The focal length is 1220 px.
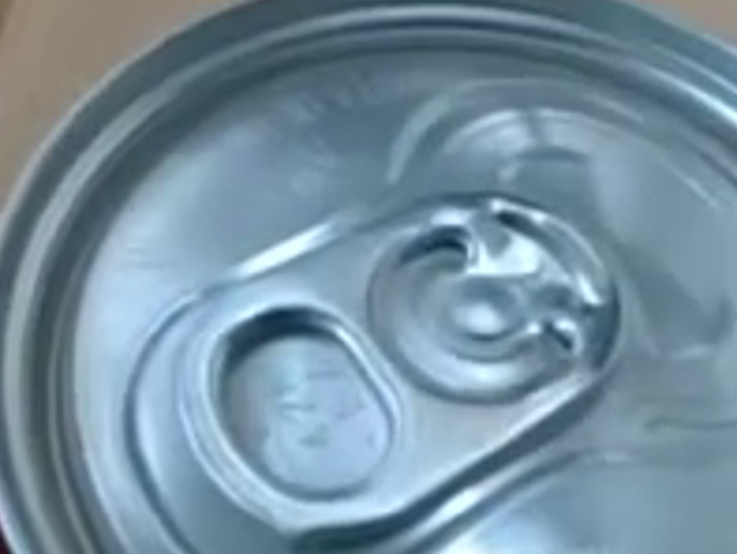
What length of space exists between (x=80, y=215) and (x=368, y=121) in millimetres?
21

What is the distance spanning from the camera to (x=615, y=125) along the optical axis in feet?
0.278

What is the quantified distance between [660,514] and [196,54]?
0.138 ft

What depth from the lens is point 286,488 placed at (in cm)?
7.2

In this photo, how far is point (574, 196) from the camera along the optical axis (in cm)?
8.2

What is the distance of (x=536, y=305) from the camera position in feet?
0.256

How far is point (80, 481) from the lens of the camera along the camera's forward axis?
7.1cm

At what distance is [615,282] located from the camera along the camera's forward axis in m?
0.079

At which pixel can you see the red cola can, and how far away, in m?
(473,394), 0.076 m

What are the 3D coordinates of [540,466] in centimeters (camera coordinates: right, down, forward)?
(1.0, 1.1, 7.4)

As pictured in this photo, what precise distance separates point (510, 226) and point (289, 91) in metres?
0.018

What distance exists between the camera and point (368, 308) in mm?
77

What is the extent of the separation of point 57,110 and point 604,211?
0.168 metres

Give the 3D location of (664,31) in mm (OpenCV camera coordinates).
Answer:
(21, -17, 86)

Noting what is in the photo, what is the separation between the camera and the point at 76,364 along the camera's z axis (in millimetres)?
74
